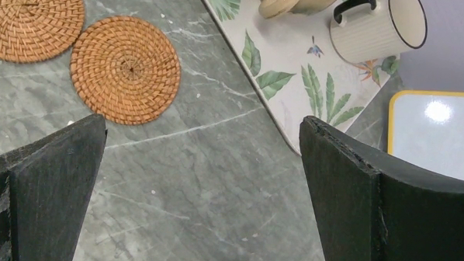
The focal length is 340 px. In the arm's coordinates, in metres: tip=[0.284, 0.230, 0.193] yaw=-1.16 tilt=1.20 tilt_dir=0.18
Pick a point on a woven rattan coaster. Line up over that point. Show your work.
Woven rattan coaster: at (18, 8)
Spot straight below the gripper: (107, 148)
Error right in the picture ≈ -0.087 m
Error up in the picture ≈ 0.112 m
Picture right, in the arm's axes = (cos(yaw), sin(yaw)) = (cos(-1.16), sin(-1.16)) = (0.399, -0.917)
Picture up, in the arm's axes = (-sin(yaw), cos(yaw)) = (0.917, 0.399)
Move = error right × picture right + error up × picture up = -0.087 × (0.399, -0.917) + 0.112 × (0.917, 0.399) = (0.068, 0.124) m
Target = tip + move = (0.284, 0.230) + (0.068, 0.124) = (0.352, 0.354) m
Distance to move = √(0.068² + 0.124²) = 0.141 m
Lined up before moving (within 0.02 m)? 0.141 ≥ 0.02, so no
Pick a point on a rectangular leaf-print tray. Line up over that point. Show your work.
Rectangular leaf-print tray: at (308, 84)
Spot straight below the gripper: (107, 148)
Error right in the picture ≈ 0.253 m
Error up in the picture ≈ 0.093 m
Picture right, in the arm's axes = (cos(yaw), sin(yaw)) = (cos(-1.16), sin(-1.16)) = (0.399, -0.917)
Picture up, in the arm's axes = (-sin(yaw), cos(yaw)) = (0.917, 0.399)
Move = error right × picture right + error up × picture up = 0.253 × (0.399, -0.917) + 0.093 × (0.917, 0.399) = (0.186, -0.195) m
Target = tip + move = (0.284, 0.230) + (0.186, -0.195) = (0.470, 0.035) m
Distance to move = √(0.186² + (-0.195)²) = 0.269 m
Lined up before moving (within 0.02 m)? 0.269 ≥ 0.02, so no
